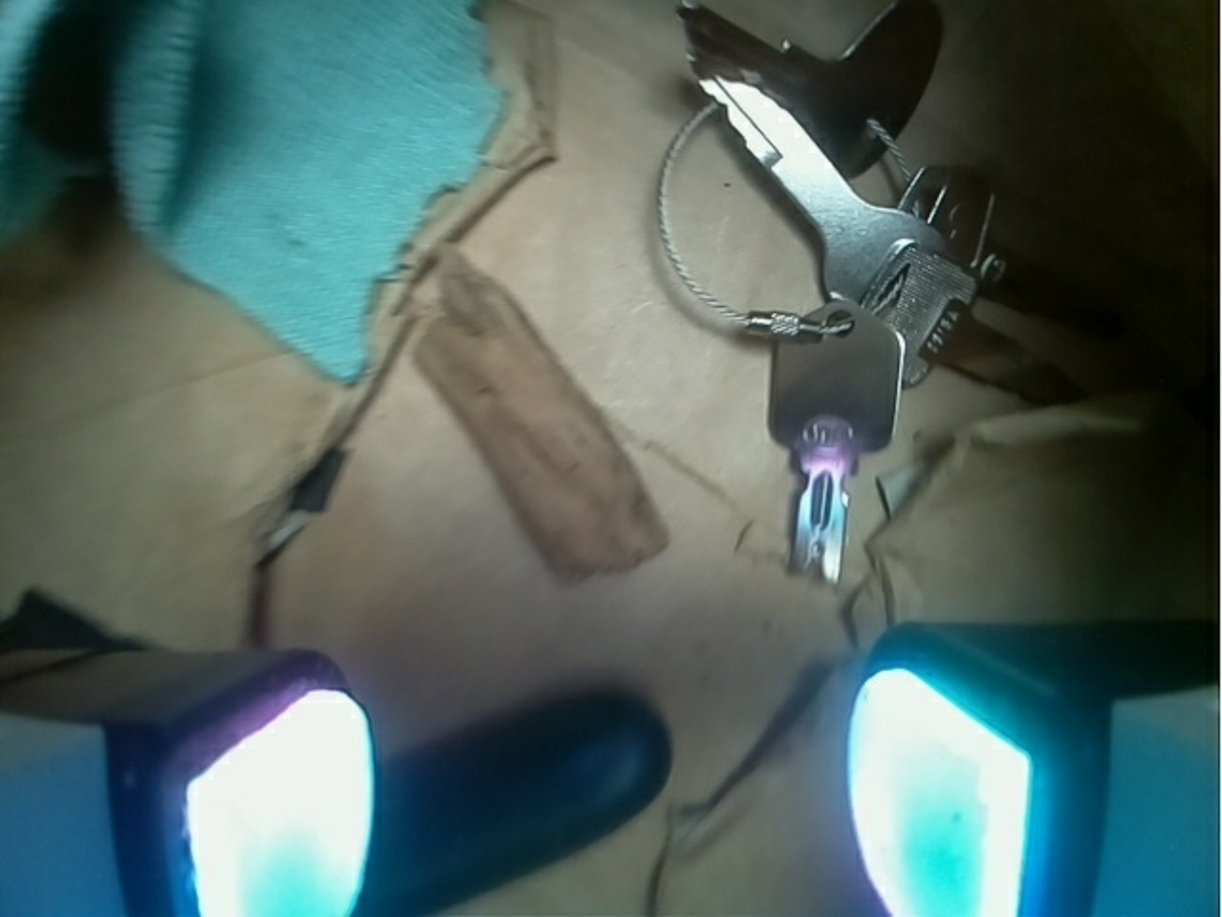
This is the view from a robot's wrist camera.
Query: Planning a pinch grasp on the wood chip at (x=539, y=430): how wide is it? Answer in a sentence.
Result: The wood chip at (x=539, y=430) measures 22 millimetres across.
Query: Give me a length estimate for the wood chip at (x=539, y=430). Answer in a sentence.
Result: A ruler laid along the wood chip at (x=539, y=430) would read about 63 millimetres.
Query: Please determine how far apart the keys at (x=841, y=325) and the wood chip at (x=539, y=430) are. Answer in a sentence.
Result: The wood chip at (x=539, y=430) lies at a distance from the keys at (x=841, y=325) of about 61 millimetres.
